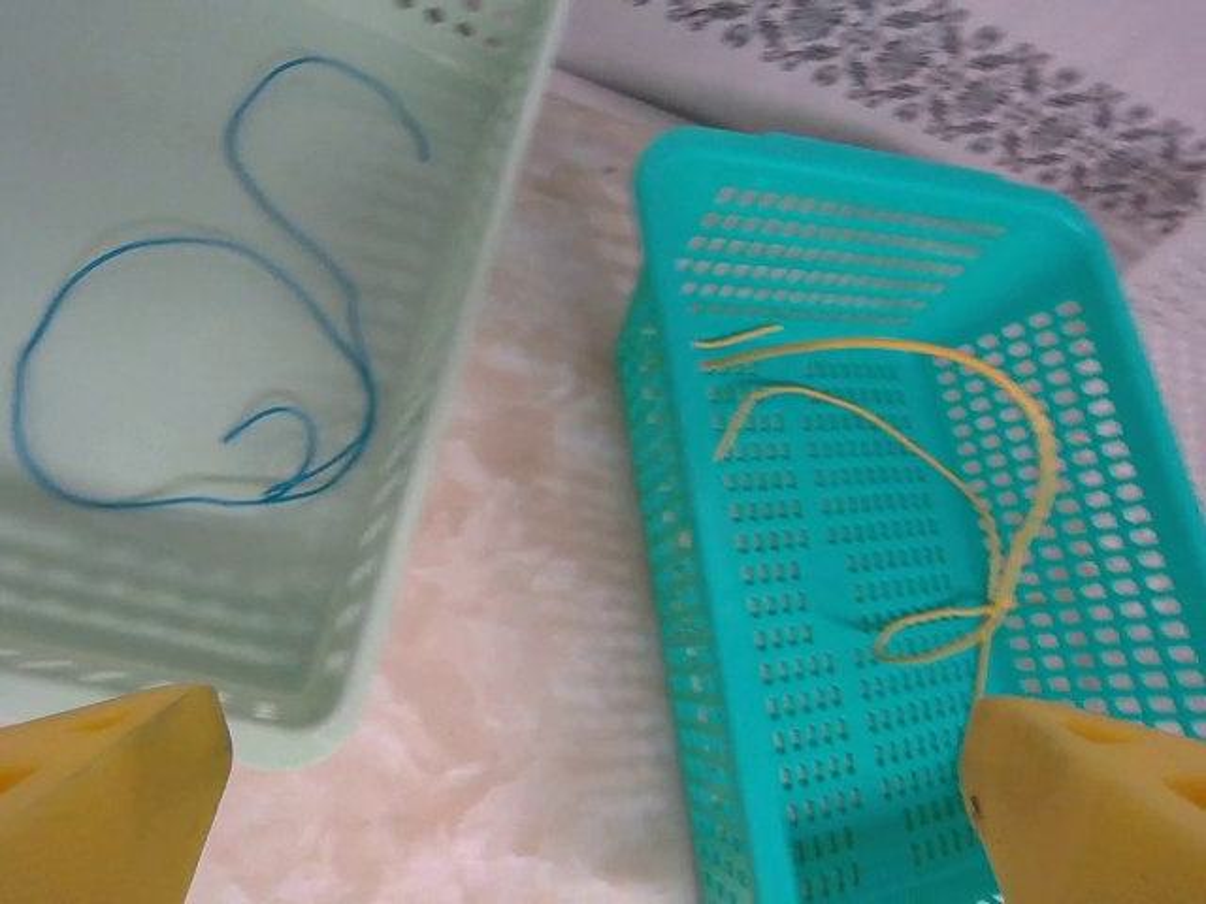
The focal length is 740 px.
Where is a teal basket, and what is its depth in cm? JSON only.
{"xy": [848, 166], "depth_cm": 30.4}
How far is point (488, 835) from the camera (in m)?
0.278
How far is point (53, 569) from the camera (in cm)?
24.7
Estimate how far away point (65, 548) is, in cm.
25.0
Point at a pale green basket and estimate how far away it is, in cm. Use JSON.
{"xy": [189, 622], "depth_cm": 25.8}
